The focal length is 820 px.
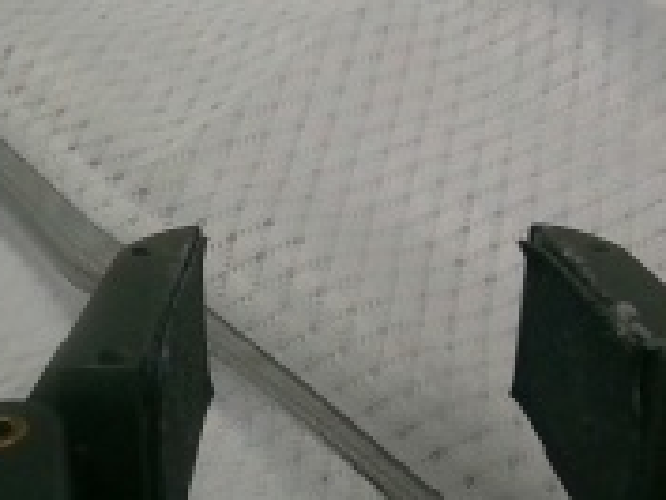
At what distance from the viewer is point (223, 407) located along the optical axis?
15.8cm

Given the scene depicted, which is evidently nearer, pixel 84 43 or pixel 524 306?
pixel 524 306

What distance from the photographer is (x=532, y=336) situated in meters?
0.102

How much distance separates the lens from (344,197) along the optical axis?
173 millimetres

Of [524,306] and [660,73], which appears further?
[660,73]

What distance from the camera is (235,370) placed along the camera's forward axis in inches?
6.32

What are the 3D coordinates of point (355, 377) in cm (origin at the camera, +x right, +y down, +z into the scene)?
(0.4, 2.4, 15.5)

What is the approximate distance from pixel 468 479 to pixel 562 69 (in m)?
0.090

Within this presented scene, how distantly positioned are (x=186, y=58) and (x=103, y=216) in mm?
50

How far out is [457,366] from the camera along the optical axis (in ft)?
0.501

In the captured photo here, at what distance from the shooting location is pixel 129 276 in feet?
0.304

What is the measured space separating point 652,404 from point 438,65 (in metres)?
0.123

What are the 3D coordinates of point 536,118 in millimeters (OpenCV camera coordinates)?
(43, -28, 174)

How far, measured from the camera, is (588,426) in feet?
0.282

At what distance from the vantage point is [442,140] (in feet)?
0.572

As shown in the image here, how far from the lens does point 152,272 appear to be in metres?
0.093

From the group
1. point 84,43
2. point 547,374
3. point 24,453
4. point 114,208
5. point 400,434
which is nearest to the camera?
point 24,453

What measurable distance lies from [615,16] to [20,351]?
0.147 metres

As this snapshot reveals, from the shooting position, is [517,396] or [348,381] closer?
[517,396]

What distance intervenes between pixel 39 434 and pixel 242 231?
0.355 feet

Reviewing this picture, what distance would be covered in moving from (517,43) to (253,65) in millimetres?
60

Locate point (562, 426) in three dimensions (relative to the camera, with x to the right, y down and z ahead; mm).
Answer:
(26, 20, 92)

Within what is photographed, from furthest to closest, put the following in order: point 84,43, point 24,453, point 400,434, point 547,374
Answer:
1. point 84,43
2. point 400,434
3. point 547,374
4. point 24,453
